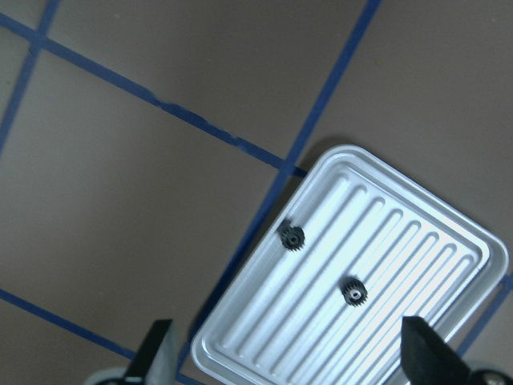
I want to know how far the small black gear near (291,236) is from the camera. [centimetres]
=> 33.0 centimeters
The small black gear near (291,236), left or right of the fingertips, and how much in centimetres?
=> 1.7 centimeters right
